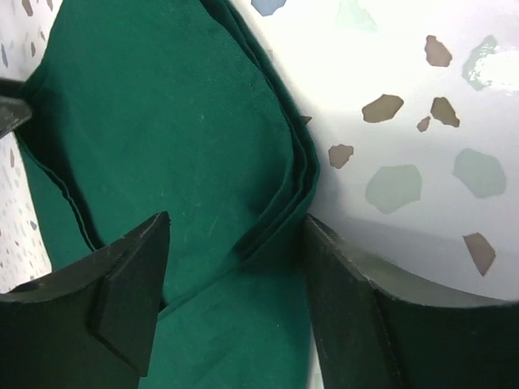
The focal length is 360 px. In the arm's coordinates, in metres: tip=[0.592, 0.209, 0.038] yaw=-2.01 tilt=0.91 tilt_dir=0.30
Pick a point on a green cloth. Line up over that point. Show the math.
Green cloth: pixel (166, 112)
Where the gripper would land: (249, 213)
Error right in the image: about -0.057 m
Error up in the image: about 0.041 m
Image right, in the arm's axes = (cos(yaw), sin(yaw)) = (cos(-2.01), sin(-2.01)) = (-0.425, -0.905)
Image up, in the arm's axes = (-sin(yaw), cos(yaw)) = (0.905, -0.425)
Move = error right * image right + error up * image up = -0.057 * (-0.425, -0.905) + 0.041 * (0.905, -0.425) = (0.061, 0.034) m
Goal = tip + move = (0.592, 0.209) + (0.061, 0.034) = (0.653, 0.243) m
Length of the move = sqrt(0.061^2 + 0.034^2) = 0.070 m
Already lined up (within 0.02 m)? 0.070 >= 0.02, so no
